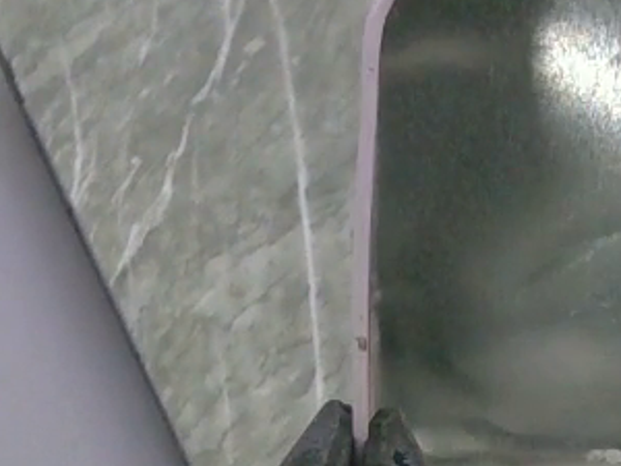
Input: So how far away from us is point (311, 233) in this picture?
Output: Roughly 34.3 cm.
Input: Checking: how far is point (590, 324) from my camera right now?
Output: Approximately 17.0 cm.
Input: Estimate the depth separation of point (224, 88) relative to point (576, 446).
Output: 18.8 cm more distance.
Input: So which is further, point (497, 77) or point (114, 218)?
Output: That would be point (114, 218).
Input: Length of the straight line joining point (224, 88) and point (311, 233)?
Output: The distance is about 6.9 cm.
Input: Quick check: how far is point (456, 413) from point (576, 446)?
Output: Around 2.6 cm, point to point.
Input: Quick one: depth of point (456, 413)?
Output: Its depth is about 17.4 cm.
